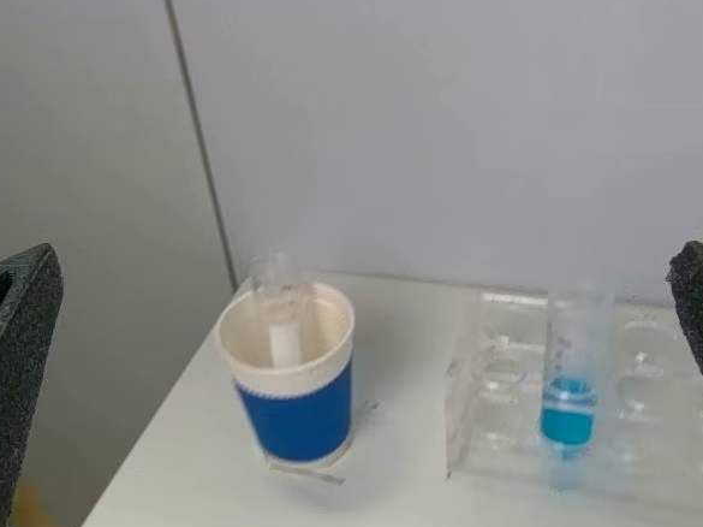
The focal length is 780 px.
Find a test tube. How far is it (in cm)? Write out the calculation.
Pixel: (565, 382)
Edges: (545, 364), (604, 367)
Size in pixels = √((604 − 545)² + (367 − 364)²) = 59 px
Real size ≈ 3.6 cm
Distance from the camera = focal length × real size / size in pixels = 780 × 3.6 / 59 = 47.6 cm
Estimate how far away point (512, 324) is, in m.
0.57
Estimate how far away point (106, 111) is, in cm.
62.0
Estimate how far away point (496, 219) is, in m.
0.56
